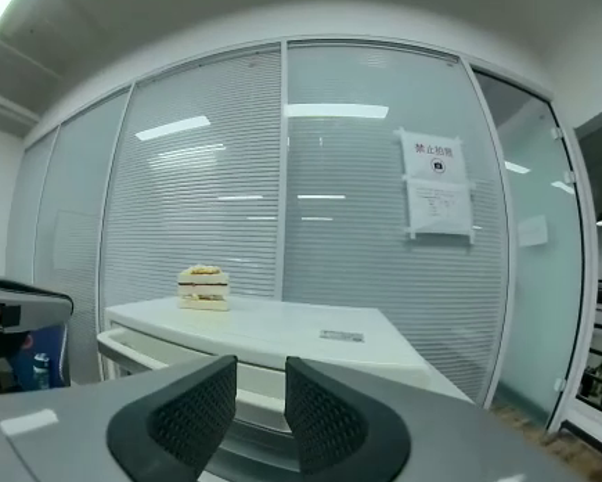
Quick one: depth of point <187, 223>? ~87.1 cm
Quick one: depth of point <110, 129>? ~97.3 cm
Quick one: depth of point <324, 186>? ~87.8 cm
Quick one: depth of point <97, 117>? ~100.4 cm
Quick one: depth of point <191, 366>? ~8.0 cm
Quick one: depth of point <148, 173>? ~91.4 cm
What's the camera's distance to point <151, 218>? ~88.2 cm
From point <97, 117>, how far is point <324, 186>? ~177.0 cm
